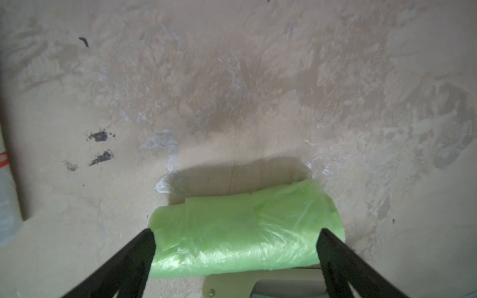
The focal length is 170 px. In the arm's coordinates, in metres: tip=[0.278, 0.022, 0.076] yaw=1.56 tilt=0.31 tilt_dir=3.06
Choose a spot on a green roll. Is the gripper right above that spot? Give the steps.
Green roll: pixel (256, 231)
Going straight down, the gripper lands at: (235, 207)
Error right in the image ≈ 0.015 m
Error up in the image ≈ -0.011 m
Image right, in the arm's axes = (cos(yaw), sin(yaw)) = (cos(1.56), sin(1.56)) = (0.011, 1.000)
Image up, in the arm's axes = (-sin(yaw), cos(yaw)) = (-1.000, 0.011)
Move = error right × image right + error up × image up = 0.015 × (0.011, 1.000) + (-0.011) × (-1.000, 0.011) = (0.011, 0.015) m
Goal = tip + move = (0.278, 0.022) + (0.011, 0.015) = (0.289, 0.037) m
Length of the move = √(0.011² + 0.015²) = 0.019 m
Lined up (within 0.02 m)? 0.019 < 0.02, so yes
